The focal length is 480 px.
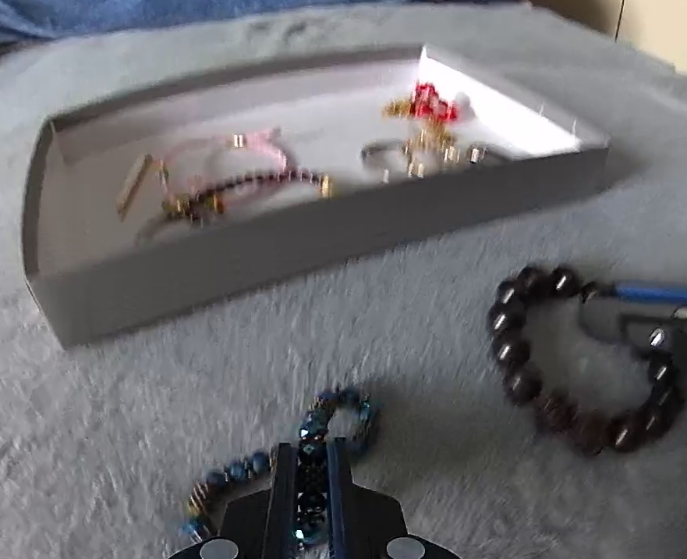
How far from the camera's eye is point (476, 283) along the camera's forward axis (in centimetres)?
19.3

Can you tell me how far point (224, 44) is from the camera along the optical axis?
0.50 metres

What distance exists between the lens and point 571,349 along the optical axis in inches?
6.64

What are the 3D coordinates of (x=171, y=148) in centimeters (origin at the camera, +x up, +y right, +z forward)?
(8.5, -10.6, 28.2)

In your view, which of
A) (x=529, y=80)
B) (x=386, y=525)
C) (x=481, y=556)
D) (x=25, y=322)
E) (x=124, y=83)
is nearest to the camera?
(x=386, y=525)

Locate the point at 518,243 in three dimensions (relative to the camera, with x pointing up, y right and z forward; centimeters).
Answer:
(1.9, 8.3, 21.7)

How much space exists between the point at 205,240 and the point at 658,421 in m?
0.17

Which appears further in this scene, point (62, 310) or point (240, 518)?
point (62, 310)

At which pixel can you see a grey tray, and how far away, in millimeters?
(315,251), 185 millimeters

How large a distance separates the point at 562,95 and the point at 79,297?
452 mm

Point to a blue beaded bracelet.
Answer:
(342, 418)

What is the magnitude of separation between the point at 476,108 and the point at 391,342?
237 mm

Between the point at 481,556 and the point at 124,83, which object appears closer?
the point at 481,556

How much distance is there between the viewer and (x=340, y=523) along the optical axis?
8.2 centimetres

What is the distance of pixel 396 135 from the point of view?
0.30 m

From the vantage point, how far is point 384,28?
588 millimetres

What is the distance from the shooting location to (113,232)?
213 mm

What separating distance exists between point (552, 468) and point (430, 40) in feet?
1.80

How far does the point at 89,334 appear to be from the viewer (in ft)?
0.51
